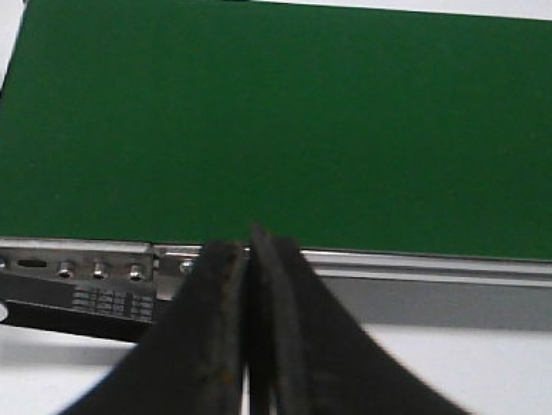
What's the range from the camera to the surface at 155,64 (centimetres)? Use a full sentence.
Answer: The camera's distance to the surface at 155,64 comes out to 33.8 cm.
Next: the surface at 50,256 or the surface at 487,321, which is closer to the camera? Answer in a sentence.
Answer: When the surface at 50,256 and the surface at 487,321 are compared by distance to the camera, the closer is the surface at 50,256.
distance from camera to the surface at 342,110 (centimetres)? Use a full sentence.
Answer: The camera's distance to the surface at 342,110 comes out to 33.8 cm.
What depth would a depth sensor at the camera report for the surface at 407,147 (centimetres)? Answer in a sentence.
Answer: The distance between the lens and the surface at 407,147 is 33.1 cm.
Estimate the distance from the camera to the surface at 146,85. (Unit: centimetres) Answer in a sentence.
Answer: From the lens, the surface at 146,85 is about 33.1 cm away.
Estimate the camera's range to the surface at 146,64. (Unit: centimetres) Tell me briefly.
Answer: The surface at 146,64 sits 33.8 cm from the camera.
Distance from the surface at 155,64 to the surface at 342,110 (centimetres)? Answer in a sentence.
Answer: The distance separating the surface at 342,110 and the surface at 155,64 is roughly 9.5 cm.
